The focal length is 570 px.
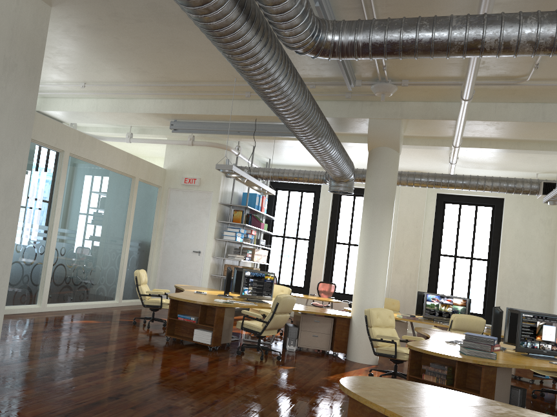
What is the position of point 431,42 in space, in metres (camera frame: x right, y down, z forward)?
(1.23, -1.38, 5.09)

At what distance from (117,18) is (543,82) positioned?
5921mm

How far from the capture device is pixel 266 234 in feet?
58.4

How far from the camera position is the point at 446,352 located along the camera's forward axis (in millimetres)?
6936

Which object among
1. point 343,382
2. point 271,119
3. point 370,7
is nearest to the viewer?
point 343,382

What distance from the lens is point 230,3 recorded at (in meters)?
4.52

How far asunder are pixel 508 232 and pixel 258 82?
11893 mm

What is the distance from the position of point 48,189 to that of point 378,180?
587cm

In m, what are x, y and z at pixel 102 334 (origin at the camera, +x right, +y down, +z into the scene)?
(-2.71, 1.98, 8.58)

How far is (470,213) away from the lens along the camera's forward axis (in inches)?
946

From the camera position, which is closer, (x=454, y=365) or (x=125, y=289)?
(x=454, y=365)

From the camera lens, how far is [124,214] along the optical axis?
42.0 feet

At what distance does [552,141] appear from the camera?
39.5 feet

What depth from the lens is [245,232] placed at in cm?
1471

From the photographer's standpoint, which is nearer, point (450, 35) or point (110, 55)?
point (450, 35)

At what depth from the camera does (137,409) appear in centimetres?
500

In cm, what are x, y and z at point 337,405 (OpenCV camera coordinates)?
(62, 218, 661)

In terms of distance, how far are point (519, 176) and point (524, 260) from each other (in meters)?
2.15

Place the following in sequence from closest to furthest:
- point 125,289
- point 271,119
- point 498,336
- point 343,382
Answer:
point 343,382
point 498,336
point 271,119
point 125,289

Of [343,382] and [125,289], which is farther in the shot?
[125,289]

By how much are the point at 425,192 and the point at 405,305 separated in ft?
10.1

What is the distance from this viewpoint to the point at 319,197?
57.7 ft

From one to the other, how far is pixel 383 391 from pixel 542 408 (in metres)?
5.80
